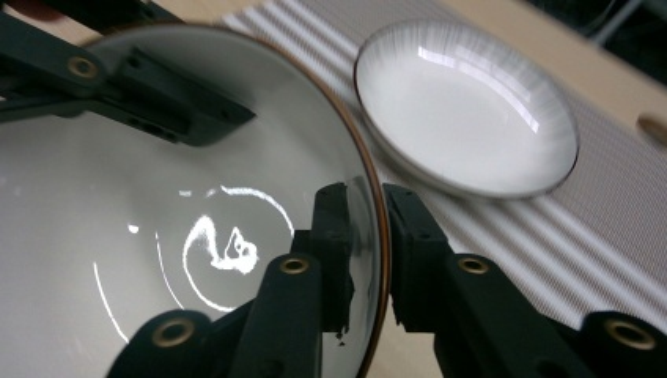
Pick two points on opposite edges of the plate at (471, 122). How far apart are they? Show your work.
True size ≈ 17.5 cm
Edges: (358, 58), (572, 165)
Apparent size = sqrt((572 - 358)^2 + (165 - 58)^2) = 239 px
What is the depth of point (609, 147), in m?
0.310
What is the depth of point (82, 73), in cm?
8.1
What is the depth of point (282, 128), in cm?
10.4
